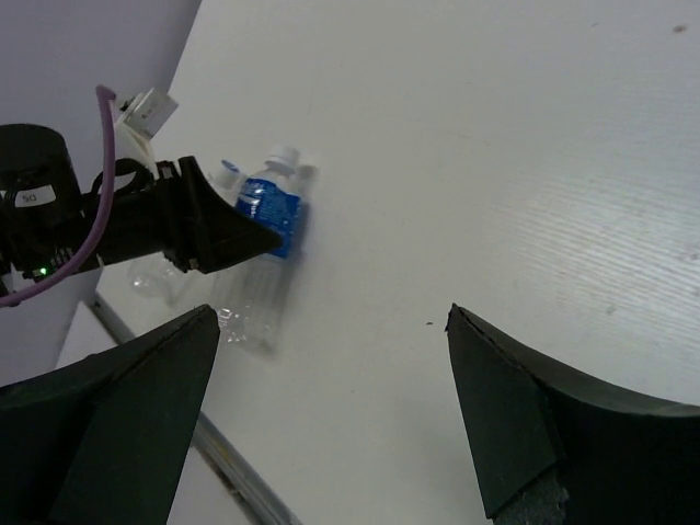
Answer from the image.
camera-to-pixel 451,137 distance: 38 centimetres
camera-to-pixel 617,334 distance: 28 centimetres
camera-to-pixel 8,236 distance: 31 centimetres
camera-to-pixel 538,86 distance: 34 centimetres
camera-to-pixel 224,509 distance: 46 centimetres
camera-to-pixel 213,226 distance: 37 centimetres
measured depth of pixel 201,194: 36 centimetres
